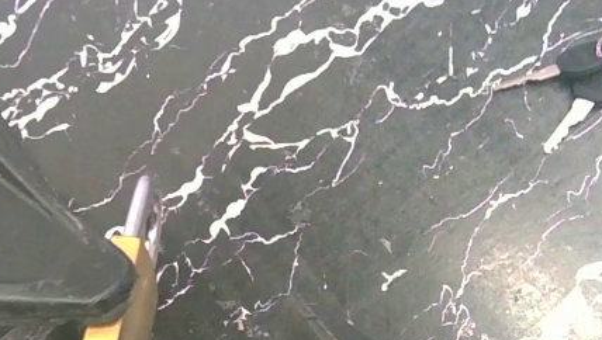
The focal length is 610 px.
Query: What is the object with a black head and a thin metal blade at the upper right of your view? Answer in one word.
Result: Key
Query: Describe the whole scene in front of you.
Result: You are looking down at a dark, marble-patterned surface with white veins. An orange-yellow padlock with a silver shackle is at the lower left, next to a dark gripper part at the edge of the view. Keys with black heads are partly visible at the upper right.
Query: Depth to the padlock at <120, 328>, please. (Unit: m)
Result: 0.111 m or so.
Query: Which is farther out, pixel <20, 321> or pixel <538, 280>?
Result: Pixel <538, 280> is further.
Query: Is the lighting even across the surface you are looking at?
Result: No, there is a bright patch of glare in the lower right corner.
